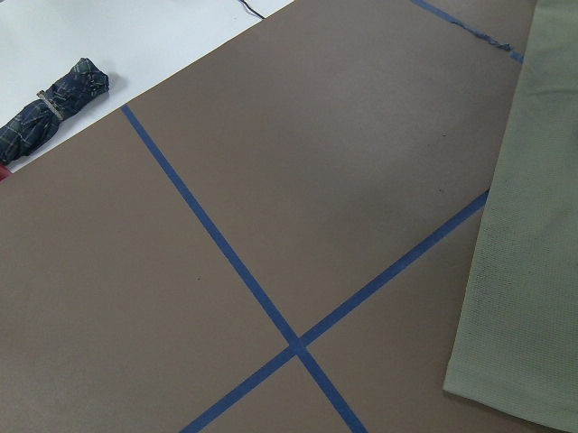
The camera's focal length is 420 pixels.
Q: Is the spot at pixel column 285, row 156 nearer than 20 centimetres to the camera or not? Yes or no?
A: no
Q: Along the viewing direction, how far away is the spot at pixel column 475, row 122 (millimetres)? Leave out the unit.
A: 454
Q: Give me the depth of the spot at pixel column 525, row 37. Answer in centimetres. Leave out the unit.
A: 50.1
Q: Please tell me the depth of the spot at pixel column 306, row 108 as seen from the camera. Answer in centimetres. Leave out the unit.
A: 50.5
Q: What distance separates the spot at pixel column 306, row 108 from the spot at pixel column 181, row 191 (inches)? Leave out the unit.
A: 7.0
